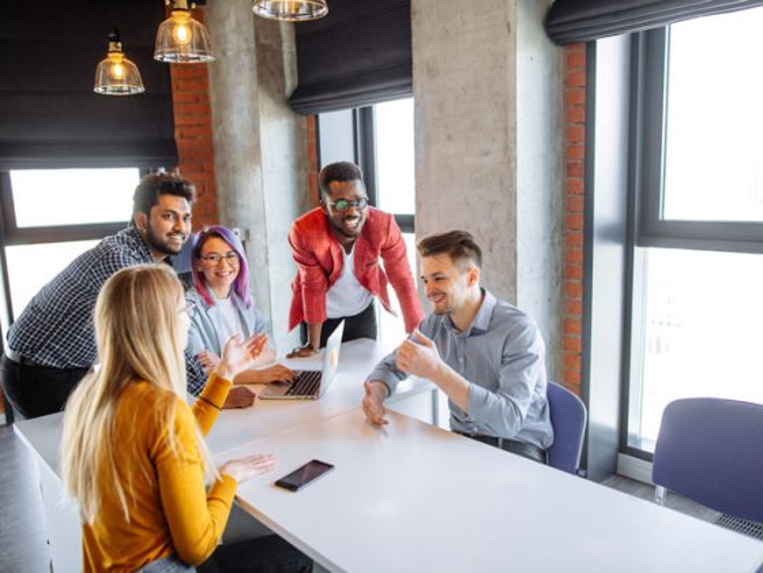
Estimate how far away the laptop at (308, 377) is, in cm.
229.1
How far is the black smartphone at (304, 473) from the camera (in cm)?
166.5
